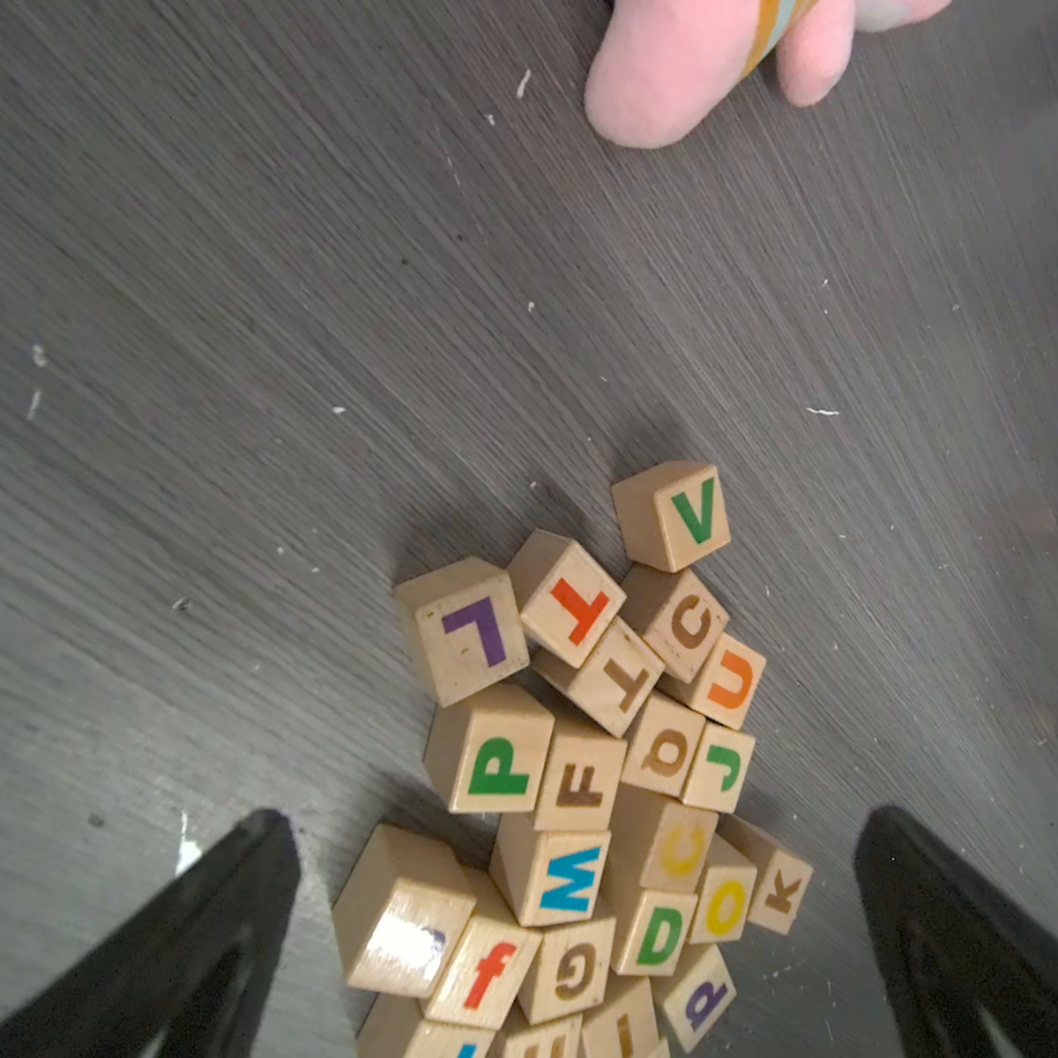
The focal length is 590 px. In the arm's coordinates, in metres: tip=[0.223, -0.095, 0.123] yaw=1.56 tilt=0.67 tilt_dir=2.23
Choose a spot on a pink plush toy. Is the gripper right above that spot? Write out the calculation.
Pink plush toy: at (682, 49)
Where the gripper would land: (379, 659)
Gap right in the picture ~ 0.078 m
Gap up in the picture ~ 0.171 m
Picture right, in the arm's axes = (cos(yaw), sin(yaw)) = (cos(1.56), sin(1.56)) = (0.011, 1.000)
Picture up, in the arm's axes = (-sin(yaw), cos(yaw)) = (-1.000, 0.011)
Move = gap right * picture right + gap up * picture up = 0.078 * (0.011, 1.000) + 0.171 * (-1.000, 0.011) = (-0.170, 0.080) m
New position = tip + move = (0.223, -0.095) + (-0.170, 0.080) = (0.053, -0.015) m
Length of the move = sqrt((-0.170)**2 + 0.080**2) = 0.188 m
Lined up (within 0.02 m)? 0.188 >= 0.02, so no
